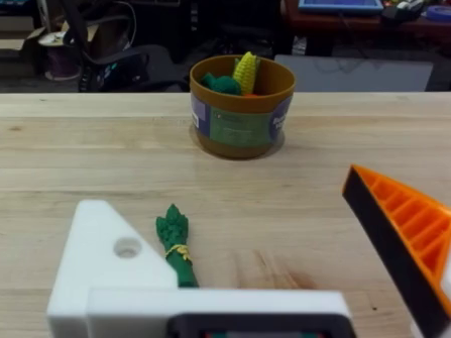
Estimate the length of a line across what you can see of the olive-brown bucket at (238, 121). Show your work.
Actual size: about 12.1 cm
Opposite edges: (192, 106), (288, 106)
Size in pixels = 288 - 192 = 96 px
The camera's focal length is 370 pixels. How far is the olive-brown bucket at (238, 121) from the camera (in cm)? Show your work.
Depth = focal length * actual size / size in pixels = 370 * 12.1 / 96 = 46.6 cm
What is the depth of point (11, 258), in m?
0.37
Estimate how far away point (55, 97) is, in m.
0.65
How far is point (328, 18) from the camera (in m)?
1.38
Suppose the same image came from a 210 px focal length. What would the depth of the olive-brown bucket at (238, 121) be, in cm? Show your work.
Depth = focal length * actual size / size in pixels = 210 * 12.1 / 96 = 26.5 cm
